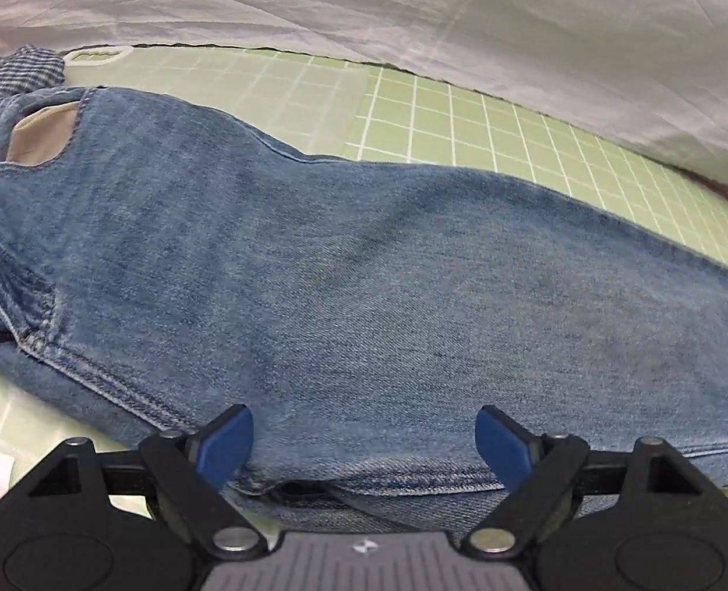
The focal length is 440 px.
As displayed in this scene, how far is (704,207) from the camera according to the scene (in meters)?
0.488

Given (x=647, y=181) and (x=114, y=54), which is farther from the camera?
(x=647, y=181)

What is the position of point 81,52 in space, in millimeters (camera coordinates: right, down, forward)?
(-348, -306, 393)

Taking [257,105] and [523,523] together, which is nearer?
[523,523]

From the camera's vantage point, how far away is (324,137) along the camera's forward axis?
1.221 ft

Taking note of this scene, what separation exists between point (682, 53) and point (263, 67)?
48.1 centimetres

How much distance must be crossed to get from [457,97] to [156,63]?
0.357 metres

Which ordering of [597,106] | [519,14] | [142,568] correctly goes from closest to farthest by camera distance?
[142,568]
[519,14]
[597,106]

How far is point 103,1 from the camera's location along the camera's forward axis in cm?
35.7

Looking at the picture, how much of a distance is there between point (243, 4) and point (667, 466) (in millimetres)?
529

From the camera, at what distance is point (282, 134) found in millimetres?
365

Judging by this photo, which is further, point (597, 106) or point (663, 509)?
point (597, 106)

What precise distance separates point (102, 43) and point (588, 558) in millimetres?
605

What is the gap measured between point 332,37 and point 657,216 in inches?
17.01

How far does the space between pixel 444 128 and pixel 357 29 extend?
155 millimetres

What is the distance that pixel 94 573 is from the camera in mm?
44

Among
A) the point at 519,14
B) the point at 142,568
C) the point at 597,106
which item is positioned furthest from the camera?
the point at 597,106

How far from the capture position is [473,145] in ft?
1.352

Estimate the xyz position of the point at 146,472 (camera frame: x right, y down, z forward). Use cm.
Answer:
(-4.8, 3.8, 8.1)

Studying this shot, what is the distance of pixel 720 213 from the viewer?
497mm

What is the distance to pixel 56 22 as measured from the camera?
35.2cm

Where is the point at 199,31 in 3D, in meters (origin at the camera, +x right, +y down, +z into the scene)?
(-0.190, -0.309, 0.412)

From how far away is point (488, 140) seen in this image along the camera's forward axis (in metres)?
0.425
